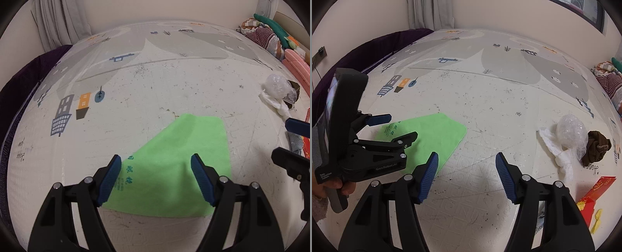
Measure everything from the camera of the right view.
If I drew a straight line from the spot at <433, 123> to the spot at <455, 200>, how long would it be in cm? Leave out the unit.
14.5
If I drew a straight line from the spot at <467, 74> to the spot at <497, 50>, how long would it be in cm? Leave out the unit.
29.2
If I drew a straight line from the spot at <471, 159> to the spot at <404, 33>, how long would it be in cm? Leave out the unit.
93.9
Depth-wise, how much farther is the spot at <404, 33> than the spot at <455, 200> in cm? Leave out the unit.
43.8
What's the front-to-back distance from the spot at <433, 123> to the spot at <449, 84>, relative to the camera in cm? Leave out the unit.
6.1
